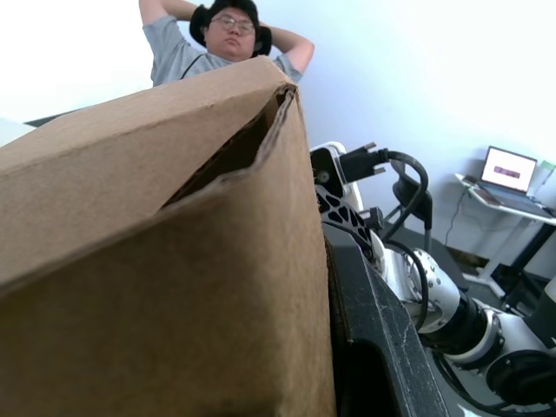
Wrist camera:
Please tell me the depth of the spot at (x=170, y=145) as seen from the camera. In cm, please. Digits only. 6.2
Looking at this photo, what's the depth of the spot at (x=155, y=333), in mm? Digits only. 47
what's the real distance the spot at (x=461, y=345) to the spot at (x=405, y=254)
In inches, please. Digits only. 4.1
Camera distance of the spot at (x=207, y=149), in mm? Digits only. 59
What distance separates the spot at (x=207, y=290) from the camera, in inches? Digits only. 1.8
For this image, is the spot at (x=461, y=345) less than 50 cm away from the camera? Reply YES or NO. YES.
